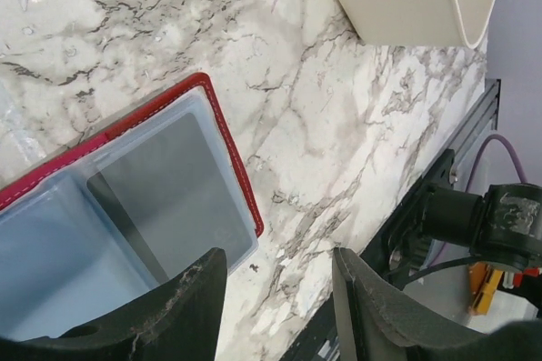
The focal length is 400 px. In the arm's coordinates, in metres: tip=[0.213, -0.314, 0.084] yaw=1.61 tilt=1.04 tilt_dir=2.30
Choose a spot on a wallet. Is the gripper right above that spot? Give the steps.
Wallet: at (88, 233)
Spot straight below the gripper: (183, 225)
Offset right in the image ≈ -0.041 m
Offset up in the image ≈ 0.007 m (as if seen from straight overhead; perspective puts the point's pixel below the landing spot)
Image right, in the arm's axes = (cos(yaw), sin(yaw)) = (cos(1.61), sin(1.61)) = (-0.039, 0.999)
Image up, in the arm's axes = (-sin(yaw), cos(yaw)) = (-0.999, -0.039)
Move = offset right × image right + offset up × image up = -0.041 × (-0.039, 0.999) + 0.007 × (-0.999, -0.039) = (-0.005, -0.041) m
New position = tip + move = (0.213, -0.314) + (-0.005, -0.041) = (0.208, -0.355) m
Length of the move = √((-0.005)² + (-0.041)²) = 0.041 m
Lined up (within 0.02 m)? 0.041 ≥ 0.02, so no
